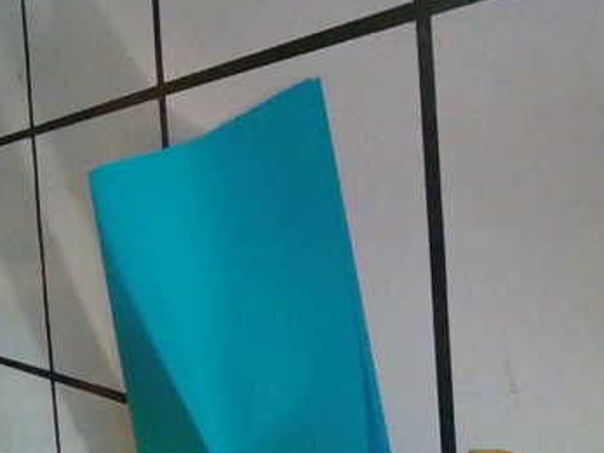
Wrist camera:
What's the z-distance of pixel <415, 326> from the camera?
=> Along the camera's viewing axis, pixel <415, 326> is 14.4 cm out.
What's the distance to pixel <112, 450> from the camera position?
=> Relative to the camera, pixel <112, 450> sits at a depth of 25.2 cm.
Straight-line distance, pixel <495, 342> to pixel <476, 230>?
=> Pixel <495, 342> and pixel <476, 230> are 2.2 cm apart.
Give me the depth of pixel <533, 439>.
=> Pixel <533, 439> appears at a camera distance of 12.5 cm.
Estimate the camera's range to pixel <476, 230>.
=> From the viewpoint of this photo, pixel <476, 230> is 13.1 cm away.
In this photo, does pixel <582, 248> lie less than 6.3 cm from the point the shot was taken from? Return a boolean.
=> false
